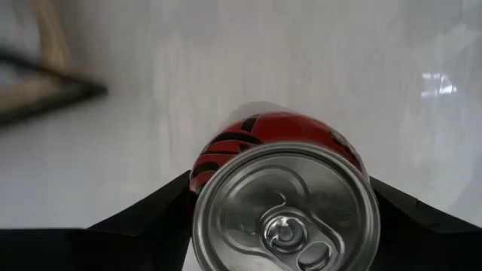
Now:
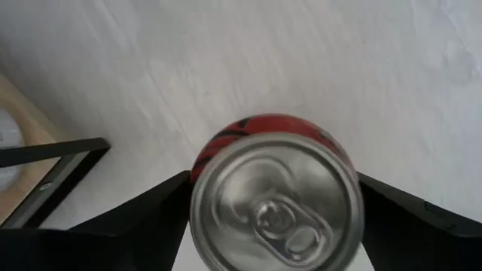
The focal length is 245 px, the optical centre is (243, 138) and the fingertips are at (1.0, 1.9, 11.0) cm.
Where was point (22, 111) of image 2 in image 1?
[45, 18]
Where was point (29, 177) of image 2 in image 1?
[26, 88]
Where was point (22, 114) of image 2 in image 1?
[45, 20]
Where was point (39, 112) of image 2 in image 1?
[60, 27]
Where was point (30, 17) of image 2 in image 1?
out of view
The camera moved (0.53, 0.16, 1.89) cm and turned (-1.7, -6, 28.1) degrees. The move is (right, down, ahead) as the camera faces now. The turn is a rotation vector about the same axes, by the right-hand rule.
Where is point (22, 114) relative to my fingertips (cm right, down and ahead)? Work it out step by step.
Same point in image 1: (45, 20)
Lens distortion: small
Without the rotation = (45, 20) rotated by (1.7, 6, -28.1) degrees = (52, 115)
Shift in x = 52 − 22 = 30 px
Pixels from centre = 52 − 243 = -191 px
Depth = (focal length × move right − pixels from centre × move ahead) / shift = (245 × 0.53 − (-191) × 1.89) / 30 = (129.85 − (-360.99)) / 30 = 490.84 / 30 = 16.4 cm
Right of the camera ≈ -15.0 cm
Down from the camera ≈ -1.6 cm
From the fingertips = (right, down, depth) − fingertips = (-15.0, -1.6, 16.4) − (1.0, 1.9, 11.0) = (-16.0, -3.5, 5.4) cm
Between the fingers? no
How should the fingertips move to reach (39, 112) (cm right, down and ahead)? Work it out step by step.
Same point in image 1: (60, 27)
Lens distortion: small
Without the rotation = (60, 27) rotated by (1.7, 6, -28.1) degrees = (66, 114)
Shift in x = 66 − 39 = 27 px
Pixels from centre = 66 − 243 = -177 px
Depth = (focal length × move right − pixels from centre × move ahead) / shift = (245 × 0.53 − (-177) × 1.89) / 27 = (129.85 − (-334.53)) / 27 = 464.38 / 27 = 17.2 cm
Right of the camera ≈ -14.5 cm
Down from the camera ≈ -1.8 cm
From the fingertips = (right, down, depth) − fingertips = (-14.5, -1.8, 17.2) − (1.0, 1.9, 11.0) = (-15.5, -3.7, 6.2) cm
Between the fingers? no
